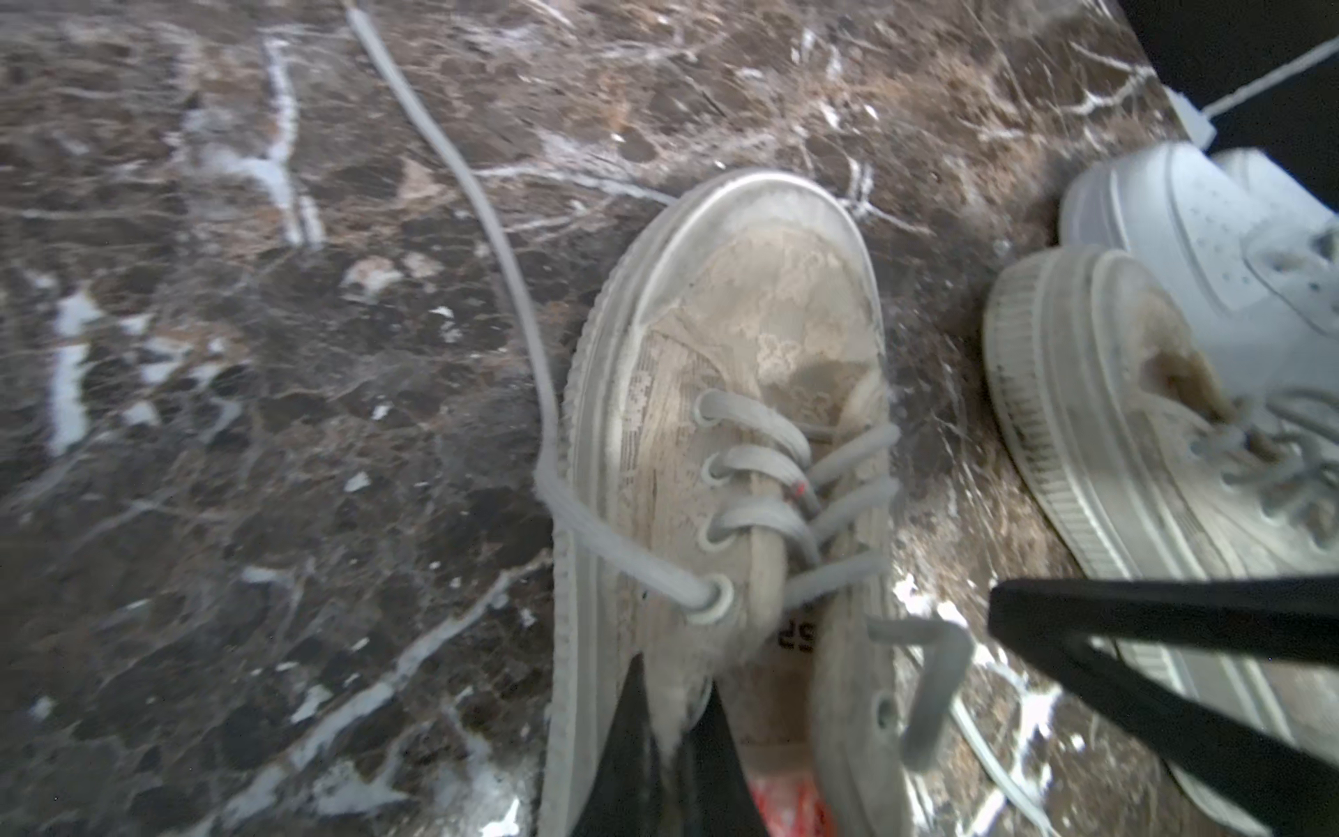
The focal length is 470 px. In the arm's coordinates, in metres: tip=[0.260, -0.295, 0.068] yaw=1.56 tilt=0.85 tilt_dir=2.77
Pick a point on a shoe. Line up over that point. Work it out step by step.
Shoe: pixel (1169, 492)
Going straight down, the gripper lands at: (593, 637)
Error right in the picture ≈ 0.214 m
Error up in the picture ≈ 0.043 m
Picture right, in the arm's axes = (cos(yaw), sin(yaw)) = (cos(1.56), sin(1.56)) = (0.011, 1.000)
Picture up, in the arm's axes = (-sin(yaw), cos(yaw)) = (-1.000, 0.011)
Move = error right · picture right + error up · picture up = 0.214 · (0.011, 1.000) + 0.043 · (-1.000, 0.011) = (-0.041, 0.214) m
Goal = tip + move = (0.260, -0.295) + (-0.041, 0.214) = (0.219, -0.081) m
Length of the move = √((-0.041)² + 0.214²) = 0.218 m
Lined up to begin with (within 0.02 m)? 0.218 ≥ 0.02, so no
